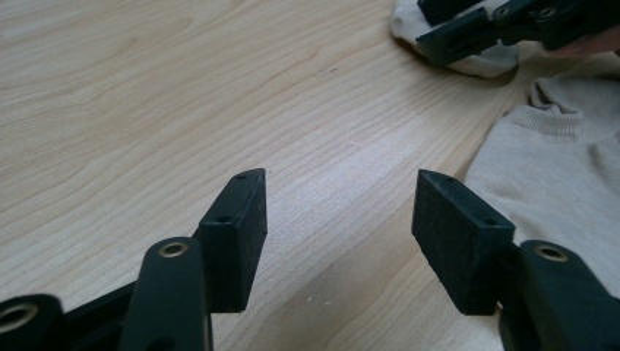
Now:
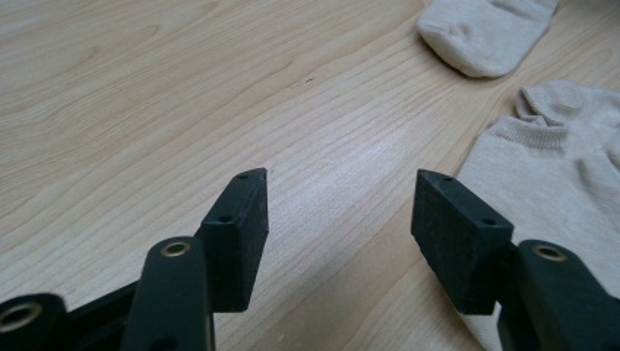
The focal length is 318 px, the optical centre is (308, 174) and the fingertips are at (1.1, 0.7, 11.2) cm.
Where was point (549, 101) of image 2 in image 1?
[563, 91]
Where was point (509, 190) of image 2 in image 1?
[524, 171]
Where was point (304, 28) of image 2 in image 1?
[328, 23]
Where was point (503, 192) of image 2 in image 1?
[519, 173]
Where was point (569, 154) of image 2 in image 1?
[582, 140]
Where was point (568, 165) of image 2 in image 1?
[581, 150]
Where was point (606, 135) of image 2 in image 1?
[617, 123]
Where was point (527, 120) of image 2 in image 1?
[542, 108]
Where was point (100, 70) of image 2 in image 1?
[138, 58]
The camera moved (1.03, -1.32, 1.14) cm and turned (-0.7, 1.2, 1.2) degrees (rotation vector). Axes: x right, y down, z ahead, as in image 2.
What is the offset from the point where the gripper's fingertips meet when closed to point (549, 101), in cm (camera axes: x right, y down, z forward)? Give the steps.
Same point in image 1: (563, 91)
Lens distortion: small
Without the rotation = (563, 91) rotated by (0.7, -1.2, -1.2) degrees = (551, 83)
Disparity in y = 83 - 101 = -18 px
Pixels from centre = 83 - 174 = -91 px
Depth = (focal length * move down - pixels from centre * move ahead) / disparity = (318 * (-1.32) - (-91) * 1.14) / (-18) = (-419.76 - (-103.74)) / (-18) = -316.02 / (-18) = 17.6 cm
Right of the camera ≈ 13.5 cm
Down from the camera ≈ -4.1 cm
Offset = (right, down, depth) - fingertips = (13.5, -4.1, 17.6) - (1.1, 0.7, 11.2) = (12.4, -4.8, 6.4) cm
Is that point where the fingertips would close? no
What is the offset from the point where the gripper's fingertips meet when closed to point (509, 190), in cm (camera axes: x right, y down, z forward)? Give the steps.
Same point in image 1: (524, 171)
Lens distortion: small
Without the rotation = (524, 171) rotated by (0.7, -1.2, -1.2) degrees = (514, 163)
Disparity in y = 163 - 190 = -27 px
Pixels from centre = 163 - 174 = -11 px
Depth = (focal length * move down - pixels from centre * move ahead) / disparity = (318 * (-1.32) - (-11) * 1.14) / (-27) = (-419.76 - (-12.54)) / (-27) = -407.22 / (-27) = 15.1 cm
Right of the camera ≈ 9.7 cm
Down from the camera ≈ 0.8 cm
Offset = (right, down, depth) - fingertips = (9.7, 0.8, 15.1) - (1.1, 0.7, 11.2) = (8.6, 0.1, 3.9) cm
Is that point where the fingertips would close? no
